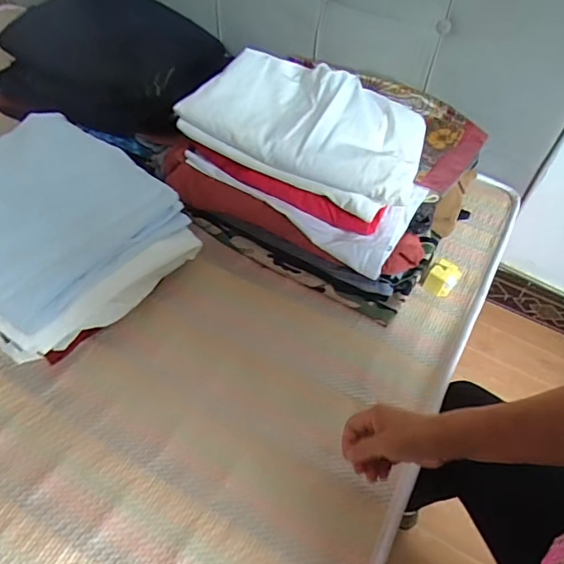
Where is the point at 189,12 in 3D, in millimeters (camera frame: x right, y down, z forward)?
(-229, -668, 1181)

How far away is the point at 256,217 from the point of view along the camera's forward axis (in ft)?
2.60

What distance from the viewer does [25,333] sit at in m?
0.59

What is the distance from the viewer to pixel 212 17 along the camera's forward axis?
114.8 centimetres

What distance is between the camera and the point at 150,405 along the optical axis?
66.2 centimetres

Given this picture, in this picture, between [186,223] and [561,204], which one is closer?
[186,223]

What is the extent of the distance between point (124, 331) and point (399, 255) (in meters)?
0.44

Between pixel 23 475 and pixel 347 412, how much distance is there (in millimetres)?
421

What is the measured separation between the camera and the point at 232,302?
2.598 ft

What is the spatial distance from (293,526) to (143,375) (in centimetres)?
29.4

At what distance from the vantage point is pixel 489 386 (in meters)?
1.21

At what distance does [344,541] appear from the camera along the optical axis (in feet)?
1.78

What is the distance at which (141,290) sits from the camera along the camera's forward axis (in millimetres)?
721

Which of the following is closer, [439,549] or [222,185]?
[222,185]

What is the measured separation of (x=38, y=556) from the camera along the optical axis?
1.735 ft

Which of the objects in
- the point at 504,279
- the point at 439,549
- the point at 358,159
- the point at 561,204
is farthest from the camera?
the point at 504,279

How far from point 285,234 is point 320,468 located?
0.37 m

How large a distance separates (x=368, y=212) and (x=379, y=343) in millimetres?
203

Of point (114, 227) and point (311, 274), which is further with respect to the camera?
point (311, 274)

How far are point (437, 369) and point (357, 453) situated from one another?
0.779 feet

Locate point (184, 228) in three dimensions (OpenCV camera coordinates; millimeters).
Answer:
(-154, -84, 751)

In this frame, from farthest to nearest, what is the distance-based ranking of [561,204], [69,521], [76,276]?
[561,204]
[76,276]
[69,521]

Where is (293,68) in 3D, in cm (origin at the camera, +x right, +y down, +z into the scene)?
(2.1, -36.9, 82.1)
